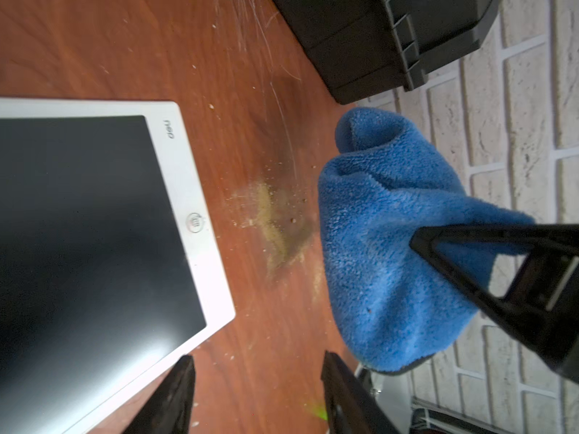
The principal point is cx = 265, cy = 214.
Identify the tablet and give its position relative to the camera as x, y, z in mm, using the axes x right, y down, z forward. (-94, 29, 123)
